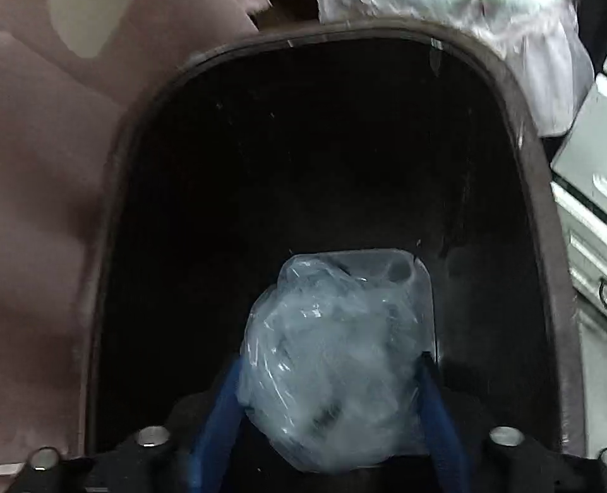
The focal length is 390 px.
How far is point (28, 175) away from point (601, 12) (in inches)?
17.55

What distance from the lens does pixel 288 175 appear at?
31.3cm

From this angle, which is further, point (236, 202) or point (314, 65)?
point (236, 202)

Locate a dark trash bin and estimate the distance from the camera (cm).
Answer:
(539, 162), 13.8 cm

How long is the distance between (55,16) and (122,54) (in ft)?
0.189

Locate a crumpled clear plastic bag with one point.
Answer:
(330, 364)

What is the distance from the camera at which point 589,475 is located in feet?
0.176

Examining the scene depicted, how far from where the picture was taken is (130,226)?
7.56 inches

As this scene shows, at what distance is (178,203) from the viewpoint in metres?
0.240

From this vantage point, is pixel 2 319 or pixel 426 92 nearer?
pixel 2 319

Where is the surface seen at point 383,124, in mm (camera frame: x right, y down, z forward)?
(53, -84, 253)

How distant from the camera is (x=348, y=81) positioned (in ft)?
0.738

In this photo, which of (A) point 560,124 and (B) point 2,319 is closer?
(B) point 2,319

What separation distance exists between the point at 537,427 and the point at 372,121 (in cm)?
21.0

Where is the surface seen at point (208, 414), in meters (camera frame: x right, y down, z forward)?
(-0.024, 0.041, 0.087)

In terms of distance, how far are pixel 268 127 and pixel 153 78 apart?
0.087m

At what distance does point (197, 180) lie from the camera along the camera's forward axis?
0.257 m

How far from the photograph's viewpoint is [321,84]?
22.9 centimetres

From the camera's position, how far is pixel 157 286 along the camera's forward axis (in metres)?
0.213
